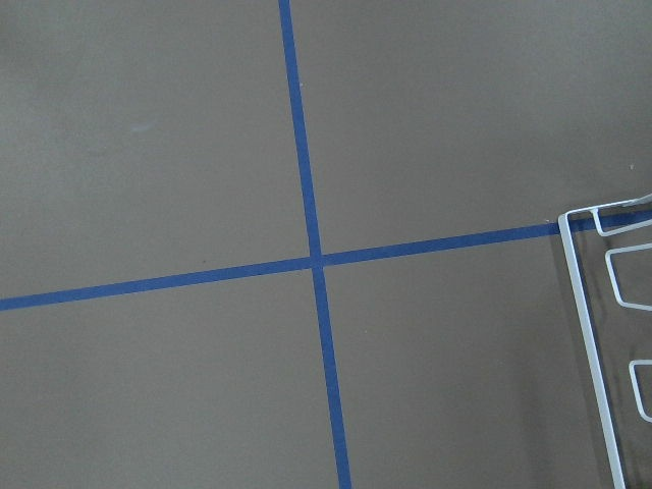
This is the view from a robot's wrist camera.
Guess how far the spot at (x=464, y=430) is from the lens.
38.9 cm

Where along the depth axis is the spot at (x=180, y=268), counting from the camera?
42.1 cm

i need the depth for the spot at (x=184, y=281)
42.0 cm

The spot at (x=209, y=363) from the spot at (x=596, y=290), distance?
33.3 cm

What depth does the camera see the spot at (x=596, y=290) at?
39.4 cm

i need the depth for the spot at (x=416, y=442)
39.0 cm

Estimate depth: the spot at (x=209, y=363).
40.9 cm

